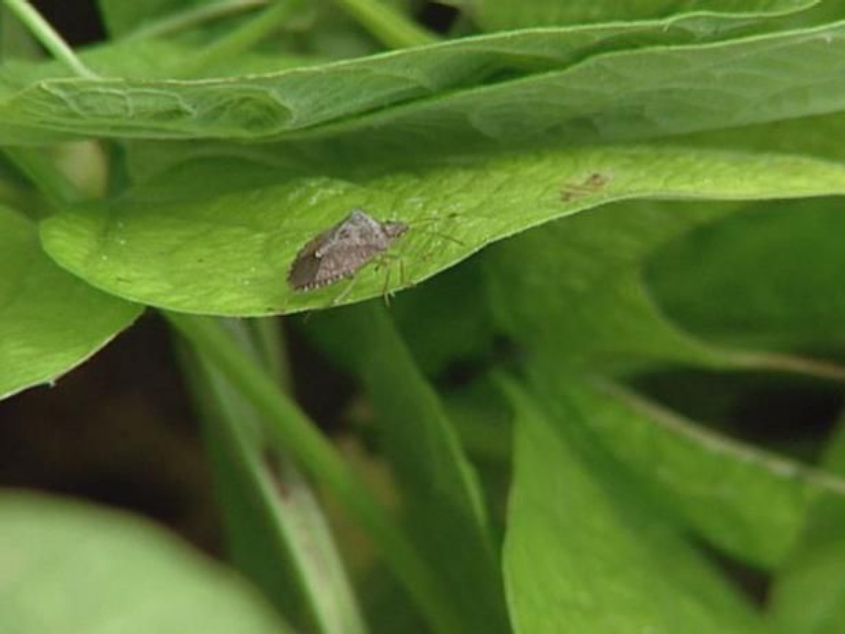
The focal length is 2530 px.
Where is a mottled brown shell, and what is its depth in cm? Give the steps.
Pixel: (342, 250)
Edges: (288, 280), (403, 222)
Size in the image = √((403 - 288)² + (280 - 222)²) = 129 px
True size ≈ 1.4 cm
Distance from the camera = focal length × true size / size in the image = 2530 × 1.4 / 129 = 27.5 cm
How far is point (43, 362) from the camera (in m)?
0.266
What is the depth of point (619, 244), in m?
0.322
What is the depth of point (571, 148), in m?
0.289
